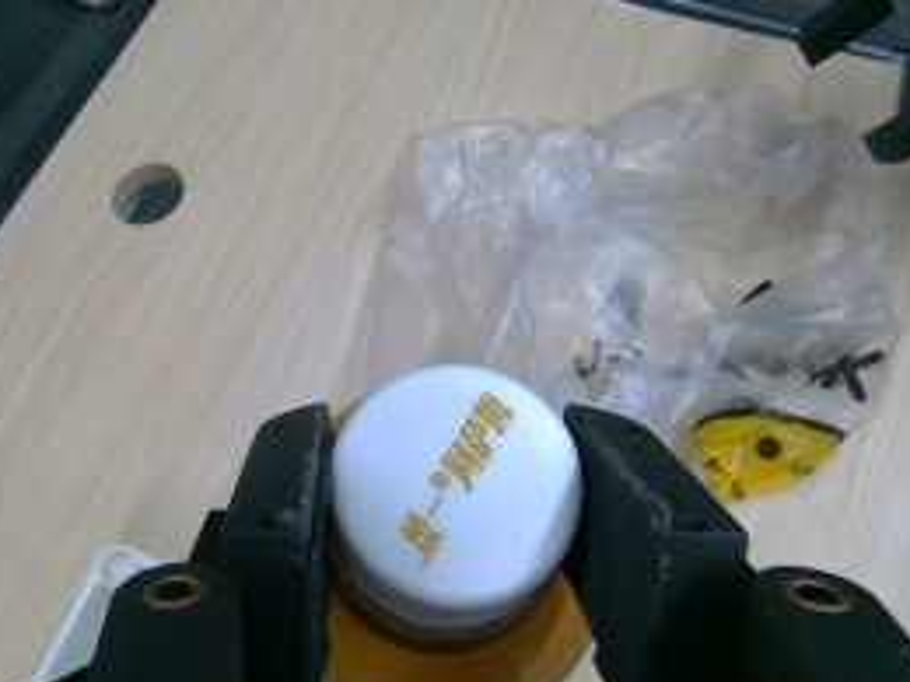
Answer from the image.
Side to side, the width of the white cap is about 3.0 cm.
